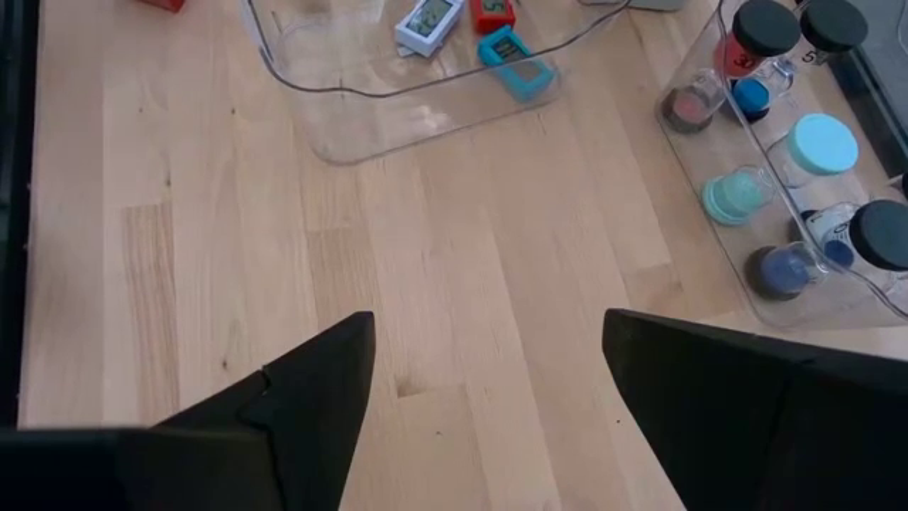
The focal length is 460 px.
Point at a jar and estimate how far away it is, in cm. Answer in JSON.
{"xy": [815, 151], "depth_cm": 29.8}
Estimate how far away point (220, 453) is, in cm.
4.8
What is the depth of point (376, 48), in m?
0.41
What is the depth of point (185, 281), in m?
0.33
